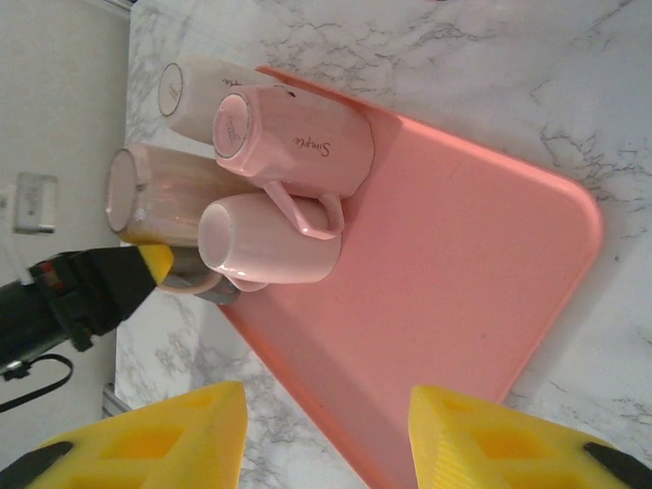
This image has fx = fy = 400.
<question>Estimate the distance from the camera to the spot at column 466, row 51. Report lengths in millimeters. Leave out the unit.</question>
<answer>283</answer>
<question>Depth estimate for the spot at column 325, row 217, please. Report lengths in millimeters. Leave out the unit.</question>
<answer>337</answer>
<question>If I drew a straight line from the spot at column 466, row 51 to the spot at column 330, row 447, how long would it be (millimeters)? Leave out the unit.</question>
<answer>344</answer>
